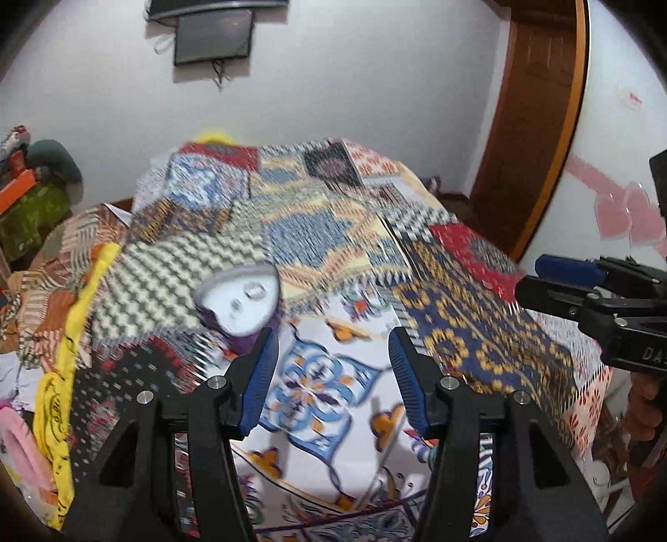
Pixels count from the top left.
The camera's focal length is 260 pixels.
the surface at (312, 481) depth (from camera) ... 118 millimeters
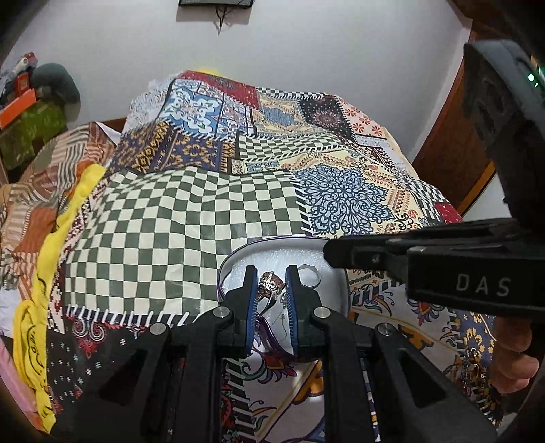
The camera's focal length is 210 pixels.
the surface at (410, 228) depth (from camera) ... 203 millimeters
